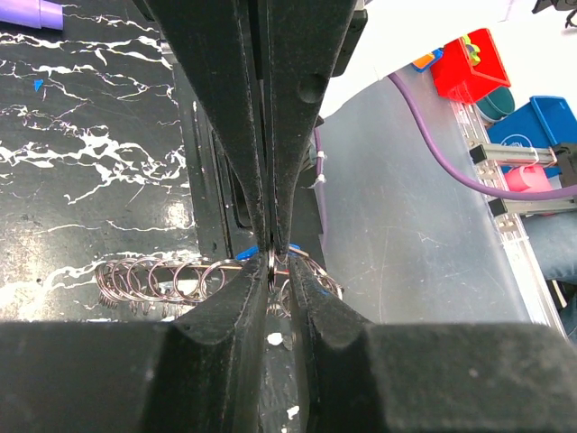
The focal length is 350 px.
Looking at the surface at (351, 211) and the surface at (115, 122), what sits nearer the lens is the surface at (115, 122).
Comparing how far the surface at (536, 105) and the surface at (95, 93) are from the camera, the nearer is the surface at (95, 93).
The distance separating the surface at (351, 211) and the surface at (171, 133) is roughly 25.7 centimetres.
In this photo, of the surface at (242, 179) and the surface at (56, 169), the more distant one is the surface at (56, 169).
